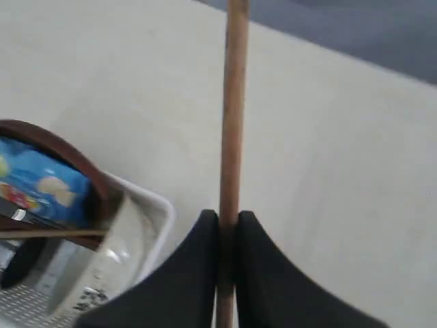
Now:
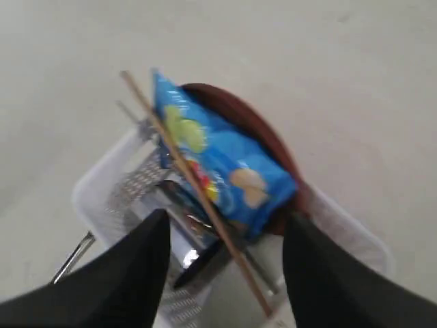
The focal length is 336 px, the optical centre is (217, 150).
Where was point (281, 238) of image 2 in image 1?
[115, 219]
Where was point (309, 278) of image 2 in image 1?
on the gripper
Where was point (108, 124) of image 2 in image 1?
out of view
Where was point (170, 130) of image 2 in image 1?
out of view
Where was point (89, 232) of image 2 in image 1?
out of view
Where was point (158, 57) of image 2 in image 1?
out of view
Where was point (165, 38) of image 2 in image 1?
out of view
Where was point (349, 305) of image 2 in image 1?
on the gripper
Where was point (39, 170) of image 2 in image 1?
out of view
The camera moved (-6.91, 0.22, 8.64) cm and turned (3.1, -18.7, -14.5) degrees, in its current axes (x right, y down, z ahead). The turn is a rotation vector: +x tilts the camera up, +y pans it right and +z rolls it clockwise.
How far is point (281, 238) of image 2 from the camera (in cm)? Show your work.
Same point in image 1: (115, 219)
Lens distortion: small
Without the rotation = (115, 219) rotated by (-3.1, 18.7, 14.5) degrees = (211, 221)
Shift in x = 211 - 281 = -70 px
Pixels from centre = 211 - 217 = -6 px
Depth = (focal length * move right - pixels from centre * move ahead) / shift = (336 * (-6.91) - (-6) * 8.64) / (-70) = (-2321.76 - (-51.84)) / (-70) = -2269.92 / (-70) = 32.4 cm
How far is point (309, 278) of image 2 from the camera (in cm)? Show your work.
Same point in image 1: it moves with the camera, so can't triangulate
Estimated depth ~ 9.0 cm
